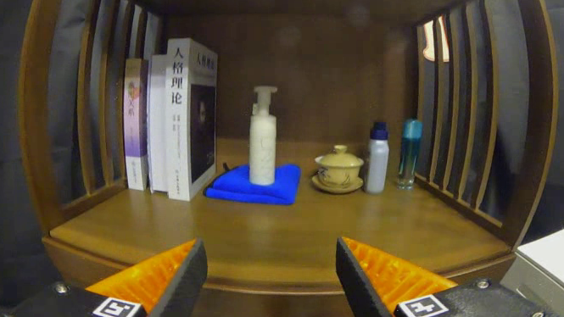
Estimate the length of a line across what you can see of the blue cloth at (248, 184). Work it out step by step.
True size: about 13.3 cm
Edges: (211, 184), (298, 184)
Apparent size = 298 - 211 = 87 px
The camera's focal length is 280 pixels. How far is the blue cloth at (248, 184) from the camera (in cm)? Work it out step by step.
Depth = focal length * true size / apparent size = 280 * 13.3 / 87 = 42.8 cm
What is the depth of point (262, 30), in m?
0.512
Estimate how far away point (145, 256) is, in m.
0.229
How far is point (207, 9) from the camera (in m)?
0.472
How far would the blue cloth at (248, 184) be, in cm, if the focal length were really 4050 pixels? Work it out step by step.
Depth = focal length * true size / apparent size = 4050 * 13.3 / 87 = 619.1 cm
